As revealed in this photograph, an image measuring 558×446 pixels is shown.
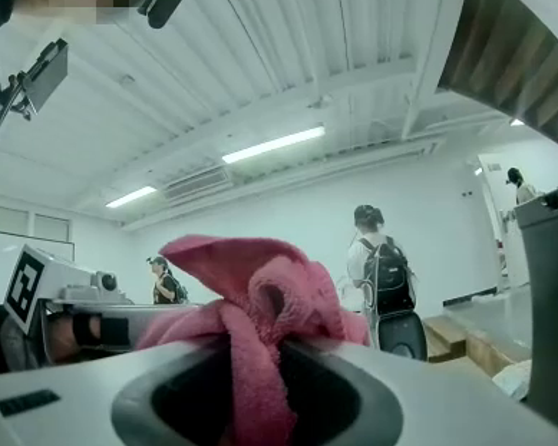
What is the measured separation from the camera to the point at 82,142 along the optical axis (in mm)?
1970

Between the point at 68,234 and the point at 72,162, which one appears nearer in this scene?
the point at 72,162

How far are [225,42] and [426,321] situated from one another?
151.60 inches

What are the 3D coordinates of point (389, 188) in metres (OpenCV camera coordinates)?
(1.685, -0.524, 3.137)

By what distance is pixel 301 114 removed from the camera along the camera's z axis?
2410mm

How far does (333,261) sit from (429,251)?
1424mm

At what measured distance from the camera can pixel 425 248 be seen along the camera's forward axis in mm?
2855

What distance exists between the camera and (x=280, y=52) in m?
1.589

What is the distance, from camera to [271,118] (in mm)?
2400

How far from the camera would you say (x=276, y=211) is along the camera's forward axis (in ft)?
11.843

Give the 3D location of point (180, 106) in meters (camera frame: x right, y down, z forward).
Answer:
(-1.007, -1.221, 1.960)

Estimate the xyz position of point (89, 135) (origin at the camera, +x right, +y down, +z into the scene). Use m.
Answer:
(-2.208, -1.060, 1.911)

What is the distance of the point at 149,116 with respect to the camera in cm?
197.1

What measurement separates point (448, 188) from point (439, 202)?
0.912 ft

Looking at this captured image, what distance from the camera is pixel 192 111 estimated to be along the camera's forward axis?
2.065 m

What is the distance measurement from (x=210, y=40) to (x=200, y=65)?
25.4 cm

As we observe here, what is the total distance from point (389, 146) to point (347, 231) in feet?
4.484

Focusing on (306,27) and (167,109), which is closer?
(306,27)

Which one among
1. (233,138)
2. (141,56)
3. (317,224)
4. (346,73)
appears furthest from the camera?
(317,224)

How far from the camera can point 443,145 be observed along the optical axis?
2.953 m

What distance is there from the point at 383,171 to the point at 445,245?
4.713ft

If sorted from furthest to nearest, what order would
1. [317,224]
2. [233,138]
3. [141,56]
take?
[317,224] → [233,138] → [141,56]

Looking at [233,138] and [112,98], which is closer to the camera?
[112,98]
